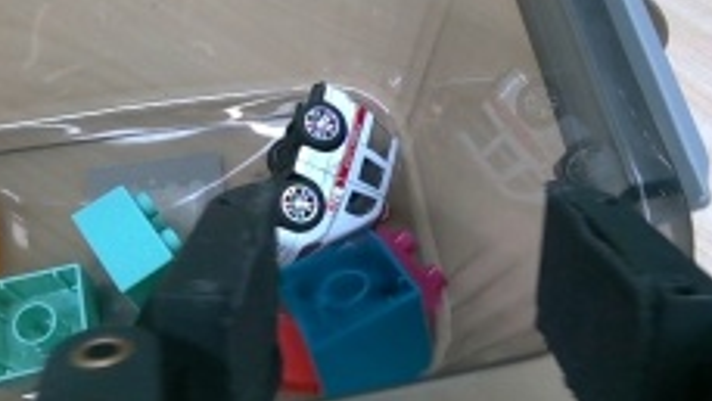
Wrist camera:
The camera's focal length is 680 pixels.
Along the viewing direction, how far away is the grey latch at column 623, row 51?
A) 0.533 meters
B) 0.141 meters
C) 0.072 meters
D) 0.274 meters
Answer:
B
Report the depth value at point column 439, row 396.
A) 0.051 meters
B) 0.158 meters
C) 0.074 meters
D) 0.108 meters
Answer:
D
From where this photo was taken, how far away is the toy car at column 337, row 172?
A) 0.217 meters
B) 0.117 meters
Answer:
A
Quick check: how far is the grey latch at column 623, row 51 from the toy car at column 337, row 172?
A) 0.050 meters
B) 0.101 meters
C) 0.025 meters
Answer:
B
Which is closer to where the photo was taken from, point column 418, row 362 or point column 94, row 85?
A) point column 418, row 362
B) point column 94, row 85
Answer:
A
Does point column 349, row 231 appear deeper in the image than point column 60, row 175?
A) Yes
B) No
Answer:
B
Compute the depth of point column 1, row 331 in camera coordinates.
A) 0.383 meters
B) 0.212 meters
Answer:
B
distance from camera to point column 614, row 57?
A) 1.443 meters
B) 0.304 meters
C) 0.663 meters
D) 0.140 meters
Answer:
D
